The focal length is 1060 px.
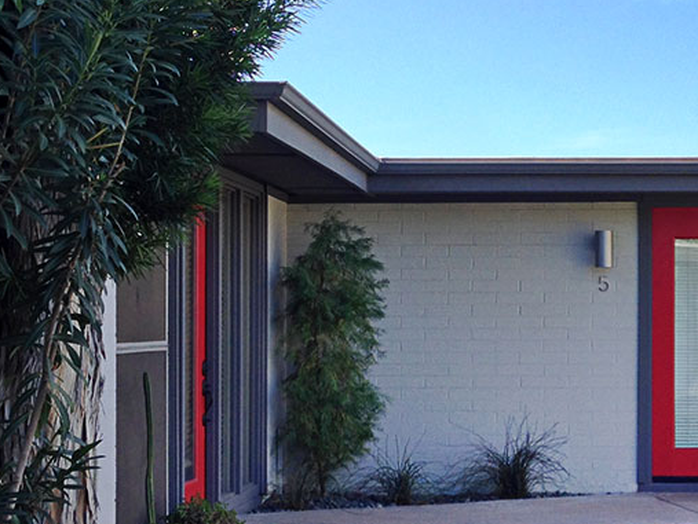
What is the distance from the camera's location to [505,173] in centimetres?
905

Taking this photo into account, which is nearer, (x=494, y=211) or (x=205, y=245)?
(x=205, y=245)

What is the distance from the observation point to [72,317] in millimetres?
3534

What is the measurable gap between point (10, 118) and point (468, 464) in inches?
272

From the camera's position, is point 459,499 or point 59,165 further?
point 459,499

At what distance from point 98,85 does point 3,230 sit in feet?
2.23

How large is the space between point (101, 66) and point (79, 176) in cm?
34

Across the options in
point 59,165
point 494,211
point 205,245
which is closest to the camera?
point 59,165

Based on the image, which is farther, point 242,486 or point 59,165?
point 242,486

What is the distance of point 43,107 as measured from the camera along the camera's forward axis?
330cm

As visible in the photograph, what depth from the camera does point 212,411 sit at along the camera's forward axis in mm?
8076

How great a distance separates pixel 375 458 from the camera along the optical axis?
9617 millimetres

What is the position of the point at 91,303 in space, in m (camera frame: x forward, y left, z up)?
(3.61, 0.83, -0.14)

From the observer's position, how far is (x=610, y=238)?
926cm

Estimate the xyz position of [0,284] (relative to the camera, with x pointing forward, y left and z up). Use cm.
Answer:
(372, 114, -8)

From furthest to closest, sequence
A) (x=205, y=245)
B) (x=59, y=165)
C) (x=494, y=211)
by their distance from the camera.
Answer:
1. (x=494, y=211)
2. (x=205, y=245)
3. (x=59, y=165)

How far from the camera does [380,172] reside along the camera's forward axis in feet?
30.3

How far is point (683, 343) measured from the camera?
9300mm

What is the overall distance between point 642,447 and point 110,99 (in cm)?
693

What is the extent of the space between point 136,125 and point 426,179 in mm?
5705

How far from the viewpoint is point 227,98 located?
14.0 ft

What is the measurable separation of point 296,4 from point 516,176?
463 cm

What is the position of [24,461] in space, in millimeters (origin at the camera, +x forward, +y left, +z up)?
(3608, 1044, -656)
